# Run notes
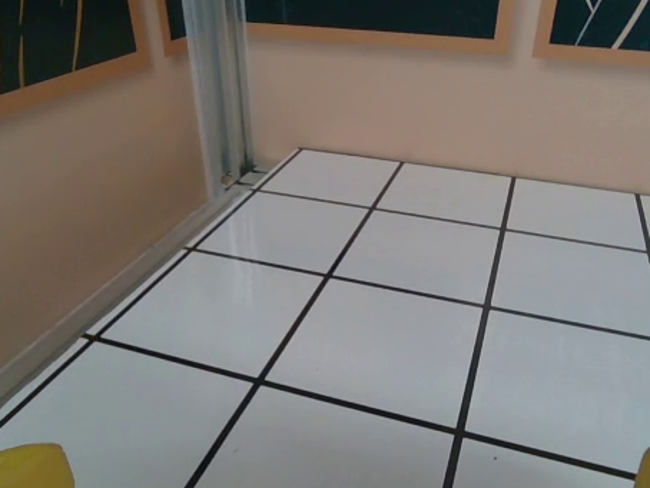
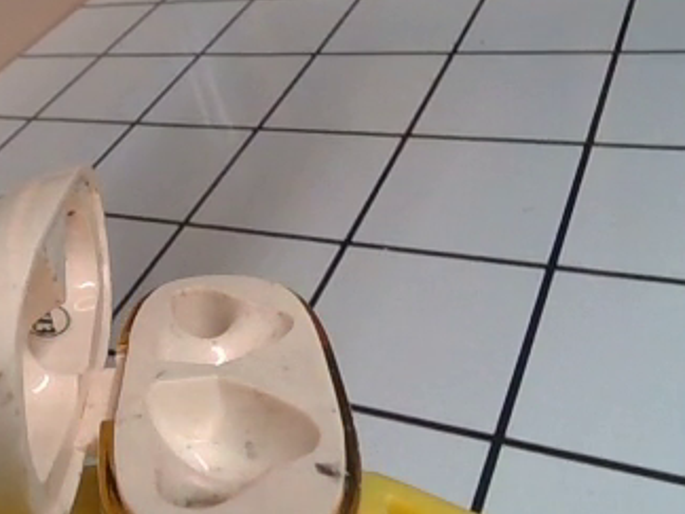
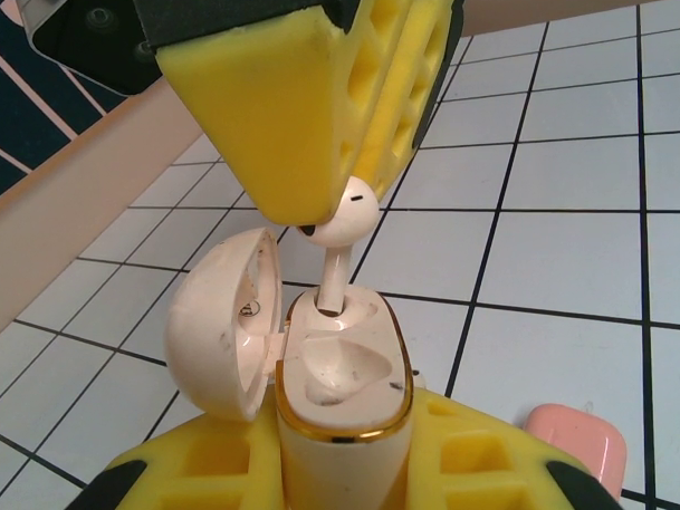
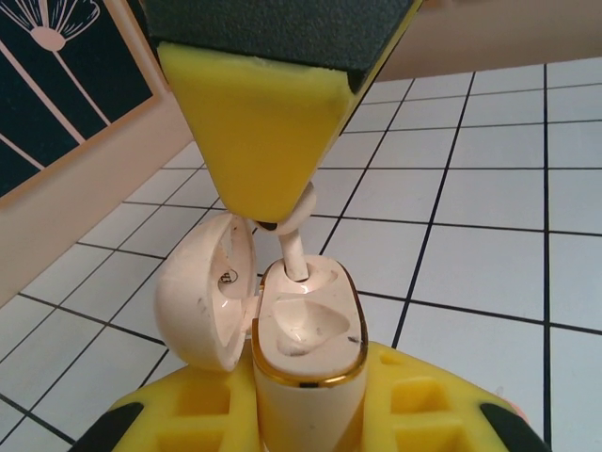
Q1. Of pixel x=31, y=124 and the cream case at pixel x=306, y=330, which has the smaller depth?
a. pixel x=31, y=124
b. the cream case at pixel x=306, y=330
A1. b

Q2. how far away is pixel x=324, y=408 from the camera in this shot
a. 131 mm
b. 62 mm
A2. b

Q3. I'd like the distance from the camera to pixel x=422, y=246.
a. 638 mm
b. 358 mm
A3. b

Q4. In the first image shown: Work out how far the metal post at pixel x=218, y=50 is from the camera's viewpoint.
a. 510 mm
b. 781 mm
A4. a

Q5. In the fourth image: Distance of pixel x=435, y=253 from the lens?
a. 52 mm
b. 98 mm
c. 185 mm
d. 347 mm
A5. d

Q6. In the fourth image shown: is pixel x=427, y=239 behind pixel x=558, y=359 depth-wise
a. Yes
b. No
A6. a

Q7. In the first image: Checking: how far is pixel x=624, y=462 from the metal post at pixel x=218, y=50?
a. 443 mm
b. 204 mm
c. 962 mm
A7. a

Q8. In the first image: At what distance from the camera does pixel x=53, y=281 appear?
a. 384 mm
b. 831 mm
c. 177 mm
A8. a

